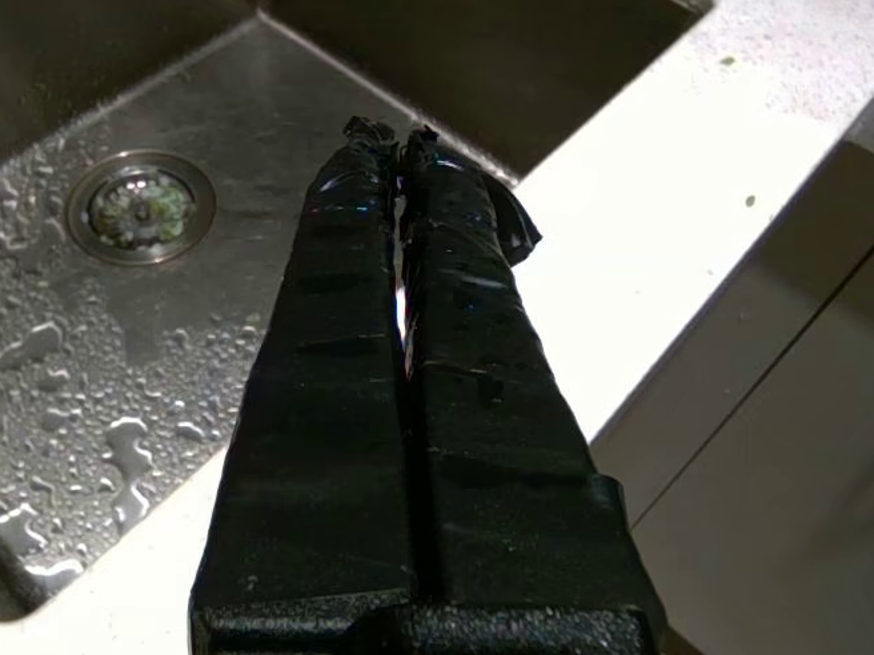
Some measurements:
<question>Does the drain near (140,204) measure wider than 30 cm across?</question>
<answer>no</answer>
